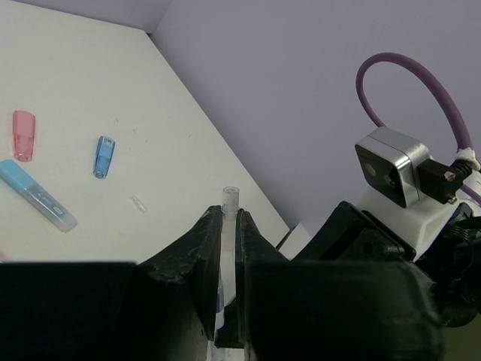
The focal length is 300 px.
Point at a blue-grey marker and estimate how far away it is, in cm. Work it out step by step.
Pixel: (16, 177)
Endpoints: (29, 202), (42, 188)
Size in pixels = √((42 - 29)² + (202 - 188)²) = 19 px
Actual size ≈ 2.3 cm
Depth = focal length · actual size / size in pixels = 300 · 2.3 / 19 = 36.3 cm
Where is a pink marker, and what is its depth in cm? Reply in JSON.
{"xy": [24, 119], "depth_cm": 42.5}
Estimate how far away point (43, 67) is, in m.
0.516
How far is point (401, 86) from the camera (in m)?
0.611
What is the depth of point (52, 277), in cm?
3.3
